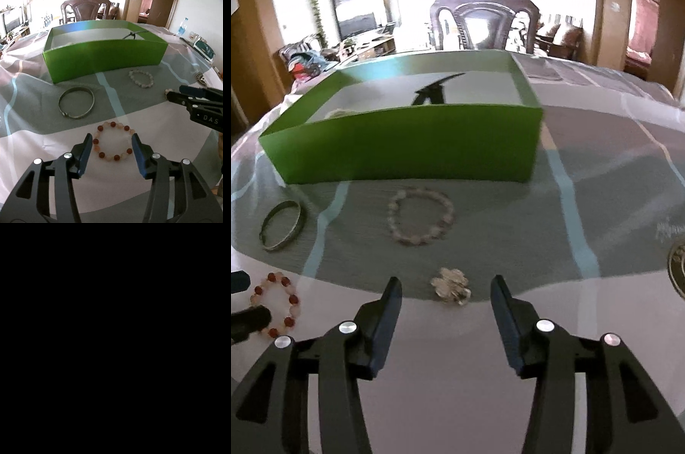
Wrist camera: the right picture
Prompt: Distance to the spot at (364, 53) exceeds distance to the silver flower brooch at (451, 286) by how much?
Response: Close to 106 inches.

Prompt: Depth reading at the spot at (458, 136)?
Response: Its depth is about 7 inches.

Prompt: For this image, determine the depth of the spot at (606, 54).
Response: I'd say 51 inches.

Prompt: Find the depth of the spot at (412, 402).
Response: About 4 inches.

